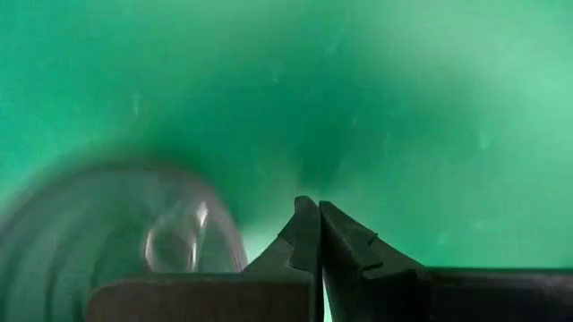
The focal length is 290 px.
> Q: how far are the fingertips from the tipped tin at pixel (116, 237)? Round it.
Distance from the fingertips to the tipped tin at pixel (116, 237): 0.08 m.
